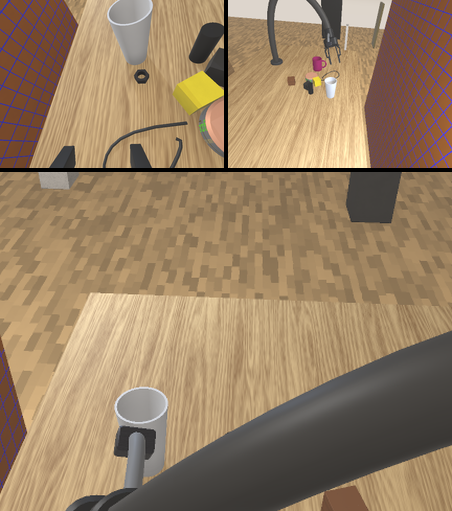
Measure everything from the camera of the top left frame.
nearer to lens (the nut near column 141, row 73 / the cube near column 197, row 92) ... The cube.
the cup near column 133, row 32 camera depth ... 7 inches.
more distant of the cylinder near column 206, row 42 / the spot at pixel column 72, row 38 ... The spot at pixel column 72, row 38.
